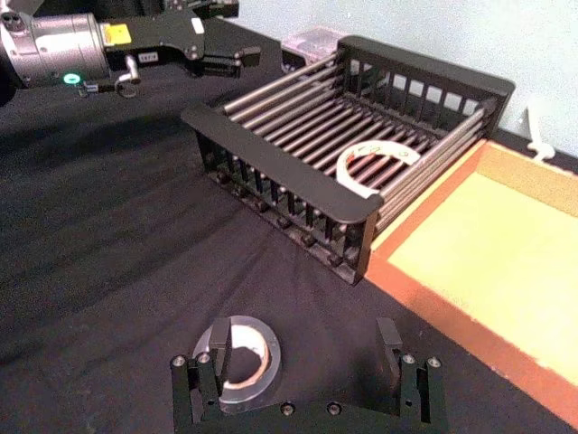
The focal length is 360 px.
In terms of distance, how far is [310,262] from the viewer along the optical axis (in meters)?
0.315

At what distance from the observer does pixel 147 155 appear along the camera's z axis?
0.439 m

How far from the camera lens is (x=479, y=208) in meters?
0.350

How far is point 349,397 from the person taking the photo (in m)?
0.238

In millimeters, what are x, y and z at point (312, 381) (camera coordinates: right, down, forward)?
(15, 110, 246)

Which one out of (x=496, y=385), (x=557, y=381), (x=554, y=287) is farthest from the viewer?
(x=554, y=287)

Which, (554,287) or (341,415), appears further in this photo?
(554,287)

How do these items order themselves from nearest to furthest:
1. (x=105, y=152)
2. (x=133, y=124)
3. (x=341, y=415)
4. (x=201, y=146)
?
(x=341, y=415)
(x=201, y=146)
(x=105, y=152)
(x=133, y=124)

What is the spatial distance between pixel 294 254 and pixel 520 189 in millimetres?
244

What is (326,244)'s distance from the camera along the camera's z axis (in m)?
0.305

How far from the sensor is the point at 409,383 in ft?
0.480

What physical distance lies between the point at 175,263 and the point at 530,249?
31.8 cm

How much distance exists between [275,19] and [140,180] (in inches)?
18.20

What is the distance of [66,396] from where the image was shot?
0.808 feet

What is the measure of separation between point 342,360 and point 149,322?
0.505 ft

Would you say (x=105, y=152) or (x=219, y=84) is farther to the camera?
(x=219, y=84)

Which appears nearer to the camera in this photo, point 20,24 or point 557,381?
point 557,381

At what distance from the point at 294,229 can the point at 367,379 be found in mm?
146

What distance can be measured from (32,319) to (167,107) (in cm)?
34.1

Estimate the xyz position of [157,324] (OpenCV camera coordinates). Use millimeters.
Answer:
(-106, 81, 281)

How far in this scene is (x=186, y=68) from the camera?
1.198 feet

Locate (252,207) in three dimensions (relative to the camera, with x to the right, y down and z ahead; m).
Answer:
(-0.039, -0.015, 0.361)

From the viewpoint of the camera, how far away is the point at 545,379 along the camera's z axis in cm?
22.0
